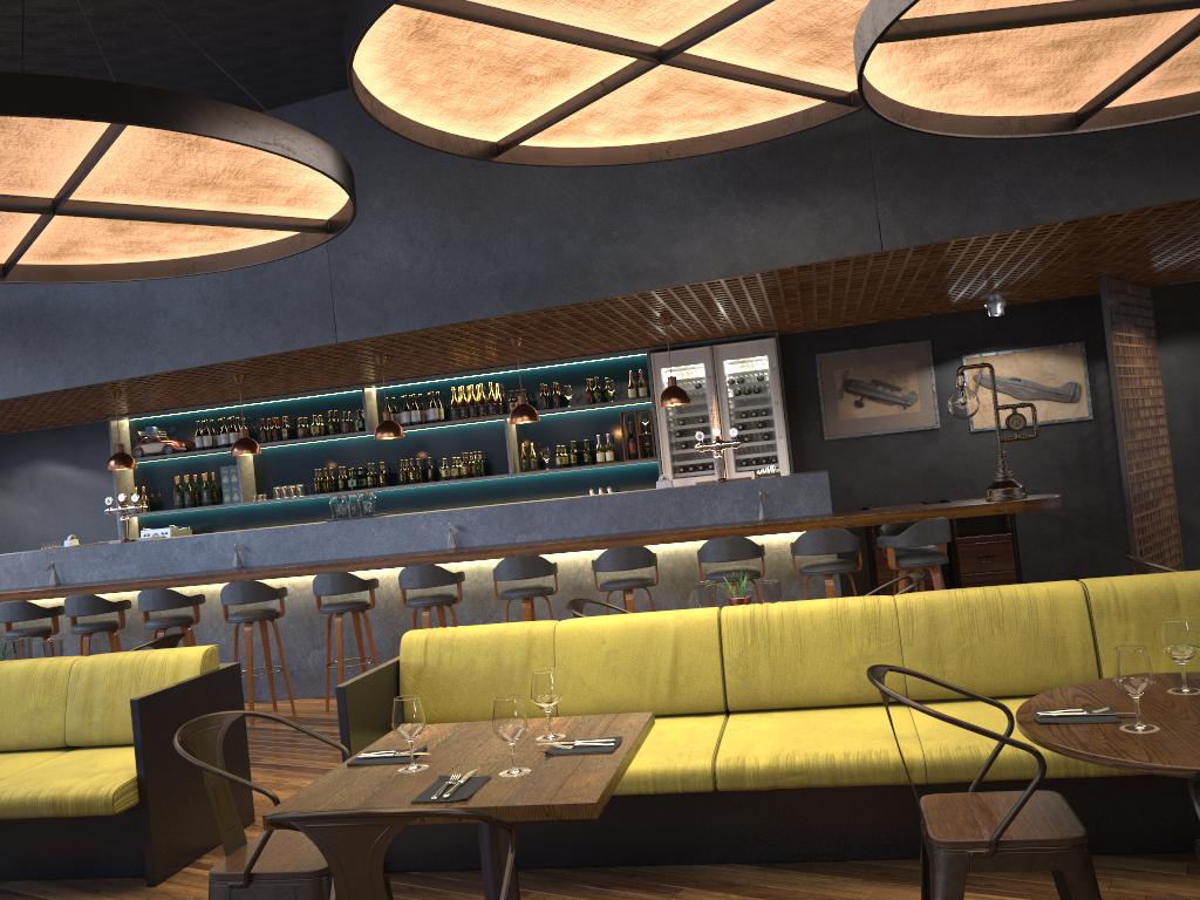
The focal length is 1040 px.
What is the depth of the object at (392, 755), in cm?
314.0
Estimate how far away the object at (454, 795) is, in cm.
275.2
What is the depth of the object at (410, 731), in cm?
299.0
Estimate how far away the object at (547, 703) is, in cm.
318.7
